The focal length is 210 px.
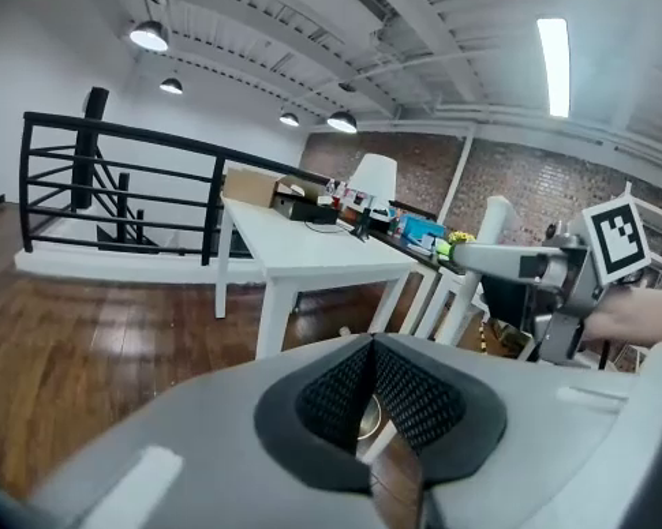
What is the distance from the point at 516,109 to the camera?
1.444 m

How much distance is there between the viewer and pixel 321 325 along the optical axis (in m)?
1.478

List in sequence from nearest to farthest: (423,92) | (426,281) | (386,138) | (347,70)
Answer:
1. (426,281)
2. (423,92)
3. (347,70)
4. (386,138)

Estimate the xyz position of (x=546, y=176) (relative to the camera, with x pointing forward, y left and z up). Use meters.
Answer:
(1.607, -2.721, 1.058)

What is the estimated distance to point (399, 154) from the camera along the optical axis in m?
3.478

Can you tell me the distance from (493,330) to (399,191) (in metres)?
2.801

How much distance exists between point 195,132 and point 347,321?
537.9 cm

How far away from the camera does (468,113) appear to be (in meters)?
2.061

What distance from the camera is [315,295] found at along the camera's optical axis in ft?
6.019

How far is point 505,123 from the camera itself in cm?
187.8

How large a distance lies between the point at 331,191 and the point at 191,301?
1.255 meters

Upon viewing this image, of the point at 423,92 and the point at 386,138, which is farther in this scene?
the point at 386,138

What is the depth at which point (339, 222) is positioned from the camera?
1.123 meters

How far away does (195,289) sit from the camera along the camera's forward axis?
55.81 inches

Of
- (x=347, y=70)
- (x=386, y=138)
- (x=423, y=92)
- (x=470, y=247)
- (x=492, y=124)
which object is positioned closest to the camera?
(x=470, y=247)

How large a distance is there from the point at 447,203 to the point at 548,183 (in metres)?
1.470

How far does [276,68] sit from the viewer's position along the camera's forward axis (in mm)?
3252

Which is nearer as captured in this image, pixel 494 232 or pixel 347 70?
pixel 494 232

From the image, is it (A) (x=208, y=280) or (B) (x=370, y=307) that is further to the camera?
(B) (x=370, y=307)

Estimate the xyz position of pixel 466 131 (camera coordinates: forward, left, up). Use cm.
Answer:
(235.4, -205.3, 205.4)

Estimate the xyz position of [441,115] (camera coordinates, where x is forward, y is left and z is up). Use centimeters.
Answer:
(242.3, -168.0, 234.7)

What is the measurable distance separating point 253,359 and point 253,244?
825 mm

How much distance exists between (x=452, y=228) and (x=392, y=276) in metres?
2.682
